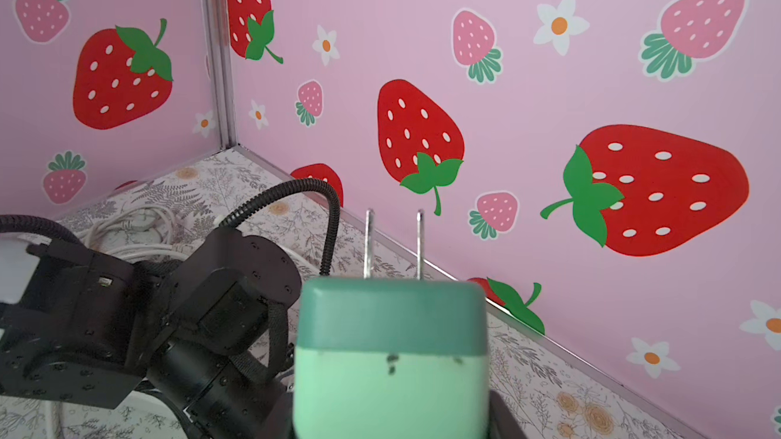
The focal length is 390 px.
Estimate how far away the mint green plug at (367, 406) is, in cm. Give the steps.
Real size ~ 3.8 cm
Endpoints: (294, 404), (487, 410)
Apparent size = sqrt((487 - 294)**2 + (410 - 404)**2) = 193 px
Depth = focal length * real size / apparent size = 390 * 3.8 / 193 = 7.7 cm
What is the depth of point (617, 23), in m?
0.444
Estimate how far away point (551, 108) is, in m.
0.518
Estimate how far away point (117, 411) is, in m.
0.457
